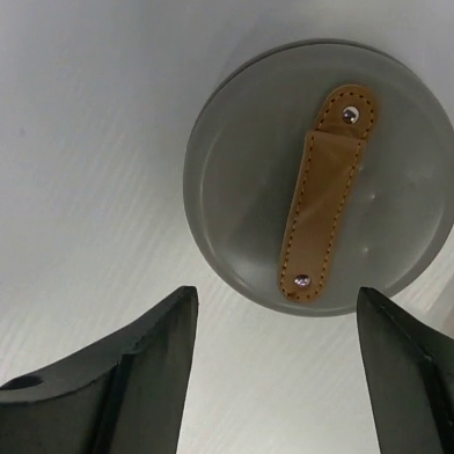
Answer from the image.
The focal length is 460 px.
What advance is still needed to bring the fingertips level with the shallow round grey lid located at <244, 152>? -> Approximately 45 millimetres.
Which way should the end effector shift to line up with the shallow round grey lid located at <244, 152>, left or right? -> Left.
